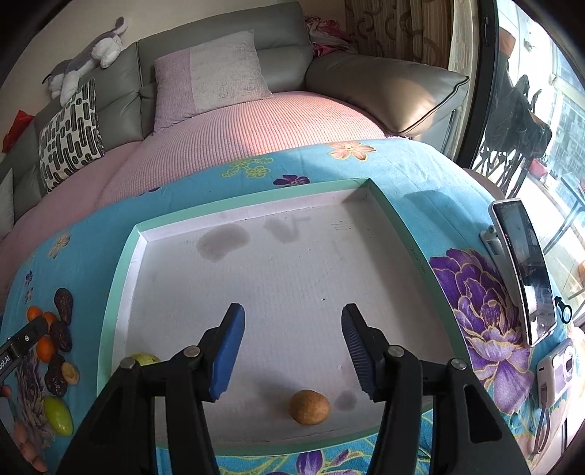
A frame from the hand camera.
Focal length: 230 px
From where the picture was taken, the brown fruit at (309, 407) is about 11.5 cm away.
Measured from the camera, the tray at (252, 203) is 24.3 cm away.
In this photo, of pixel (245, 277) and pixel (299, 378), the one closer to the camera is pixel (299, 378).
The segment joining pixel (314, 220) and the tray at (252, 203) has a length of 7.1 cm.
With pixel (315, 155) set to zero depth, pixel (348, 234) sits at -10.7 cm.
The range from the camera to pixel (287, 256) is 21.7 cm.
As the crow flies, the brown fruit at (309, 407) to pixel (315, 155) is 33.4 cm.
